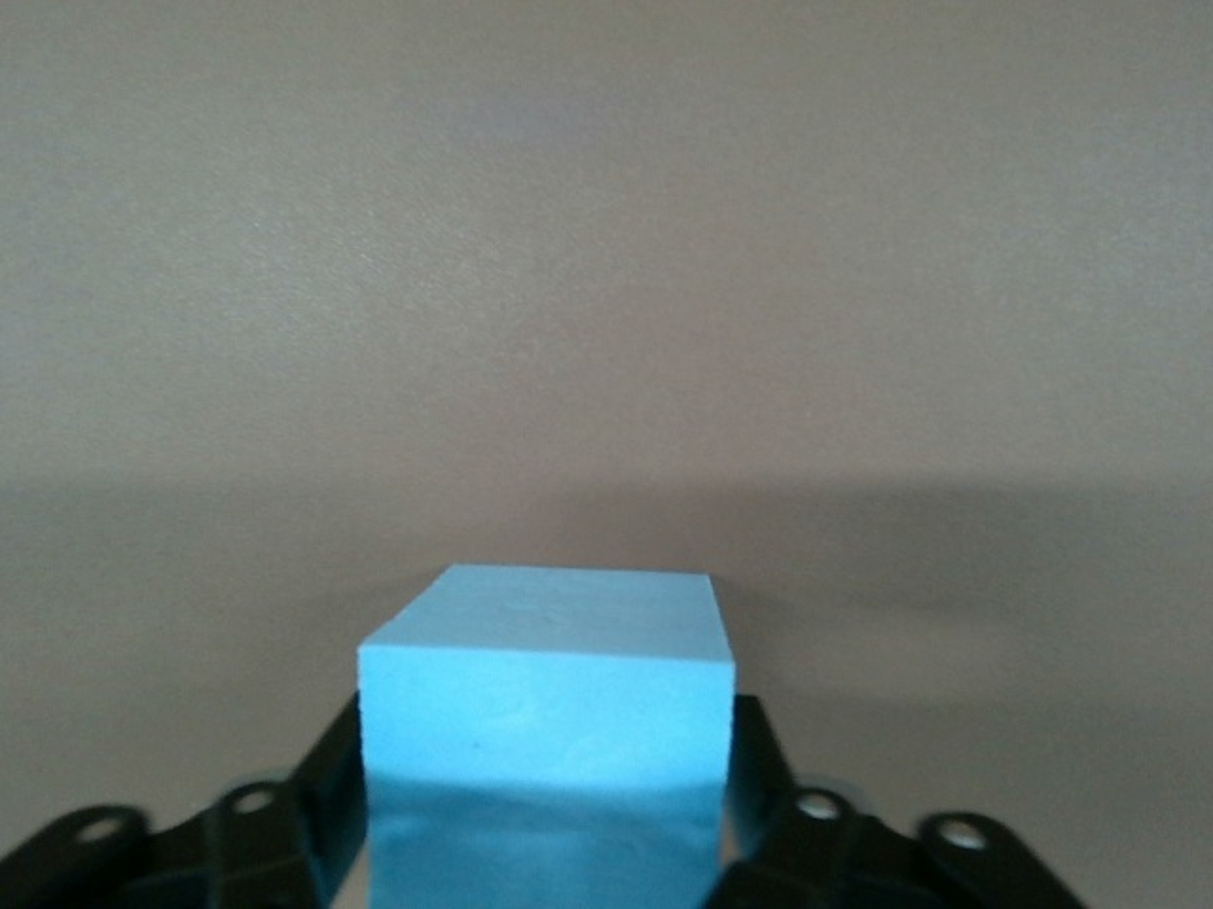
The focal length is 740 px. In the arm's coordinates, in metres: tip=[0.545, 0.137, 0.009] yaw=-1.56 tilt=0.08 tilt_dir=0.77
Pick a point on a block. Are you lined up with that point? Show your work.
Block: pixel (550, 705)
Going straight down, the gripper lands at: (563, 724)
Gap right in the picture ~ 0.003 m
Gap up in the picture ~ 0.024 m
Picture right, in the arm's axes = (cos(yaw), sin(yaw)) = (cos(-1.56), sin(-1.56)) = (0.011, -1.000)
Picture up, in the arm's axes = (-sin(yaw), cos(yaw)) = (1.000, 0.011)
Move = gap right * picture right + gap up * picture up = 0.003 * (0.011, -1.000) + 0.024 * (1.000, 0.011) = (0.024, -0.003) m
Goal = tip + move = (0.545, 0.137) + (0.024, -0.003) = (0.569, 0.134) m
Distance to move = sqrt(0.024**2 + (-0.003)**2) = 0.024 m
Lined up (within 0.02 m)? 0.024 >= 0.02, so no
